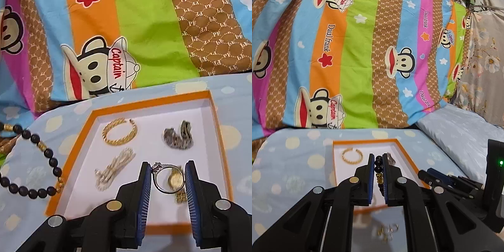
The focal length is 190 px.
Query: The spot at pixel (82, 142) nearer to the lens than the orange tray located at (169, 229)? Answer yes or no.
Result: no
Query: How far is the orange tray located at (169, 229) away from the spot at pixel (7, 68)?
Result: approx. 0.697 m
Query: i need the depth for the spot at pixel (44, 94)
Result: approx. 0.560 m
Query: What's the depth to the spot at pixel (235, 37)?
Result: approx. 0.351 m
